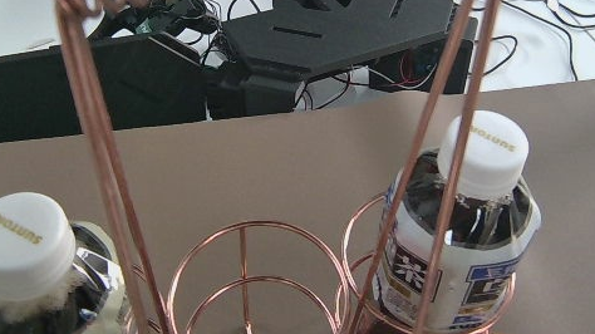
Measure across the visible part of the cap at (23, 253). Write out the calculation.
Physical span ~ 3.5 cm
Opposite edges: (1, 197), (40, 295)
Span in pixels = sqrt((40 - 1)**2 + (295 - 197)**2) = 105 px
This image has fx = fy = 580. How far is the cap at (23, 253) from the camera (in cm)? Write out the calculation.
Depth = focal length * physical span / span in pixels = 580 * 3.5 / 105 = 19.3 cm
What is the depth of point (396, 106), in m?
0.540
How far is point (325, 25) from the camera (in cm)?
59.8
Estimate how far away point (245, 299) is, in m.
0.372
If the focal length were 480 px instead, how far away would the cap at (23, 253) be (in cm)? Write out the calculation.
Depth = focal length * physical span / span in pixels = 480 * 3.5 / 105 = 16.0 cm
